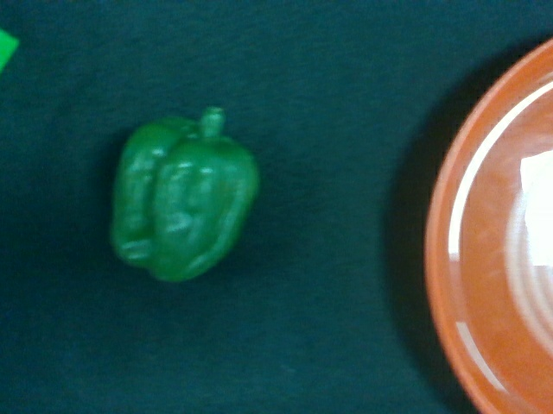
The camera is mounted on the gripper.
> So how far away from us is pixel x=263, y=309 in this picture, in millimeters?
about 216 mm
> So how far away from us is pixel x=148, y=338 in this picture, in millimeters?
about 217 mm
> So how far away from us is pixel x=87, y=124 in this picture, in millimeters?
about 216 mm
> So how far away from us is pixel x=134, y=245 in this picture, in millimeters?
about 188 mm
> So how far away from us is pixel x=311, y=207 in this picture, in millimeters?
about 216 mm
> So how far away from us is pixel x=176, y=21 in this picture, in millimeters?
about 215 mm
